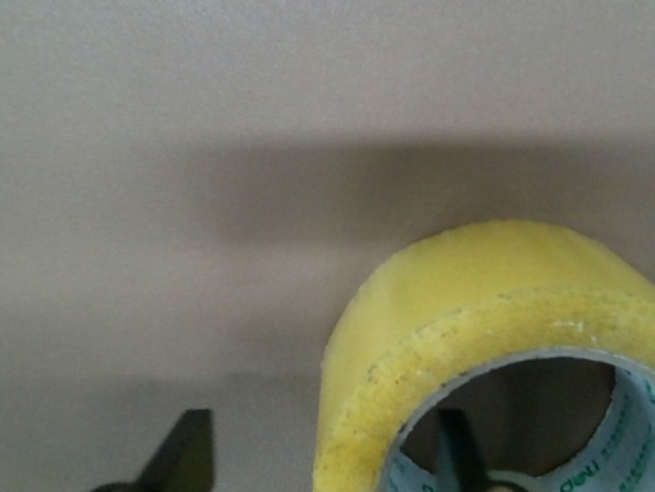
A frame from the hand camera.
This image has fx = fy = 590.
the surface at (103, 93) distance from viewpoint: 15.9 cm
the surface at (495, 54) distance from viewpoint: 15.2 cm
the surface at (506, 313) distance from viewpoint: 12.0 cm
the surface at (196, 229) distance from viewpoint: 17.1 cm
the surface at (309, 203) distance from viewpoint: 16.8 cm
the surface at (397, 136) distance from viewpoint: 16.0 cm
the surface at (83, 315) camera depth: 18.1 cm
